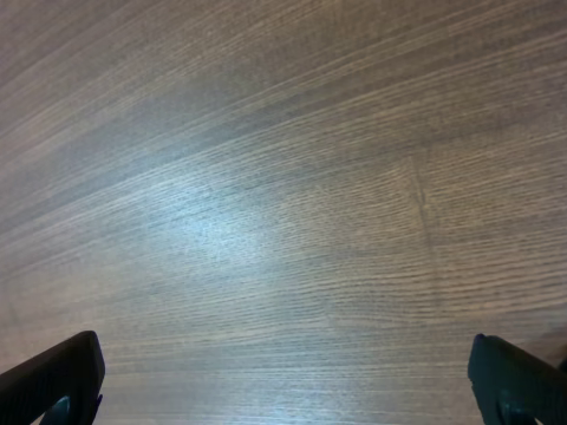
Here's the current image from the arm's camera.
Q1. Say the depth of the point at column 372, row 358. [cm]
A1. about 25.4 cm

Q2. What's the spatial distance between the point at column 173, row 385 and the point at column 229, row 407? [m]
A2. about 0.058 m

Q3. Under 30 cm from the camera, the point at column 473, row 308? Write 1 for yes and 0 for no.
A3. 1

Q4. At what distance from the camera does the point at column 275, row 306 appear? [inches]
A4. about 11.1 in

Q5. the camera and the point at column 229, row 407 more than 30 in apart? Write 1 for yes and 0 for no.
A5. 0

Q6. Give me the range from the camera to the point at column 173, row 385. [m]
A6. about 0.334 m

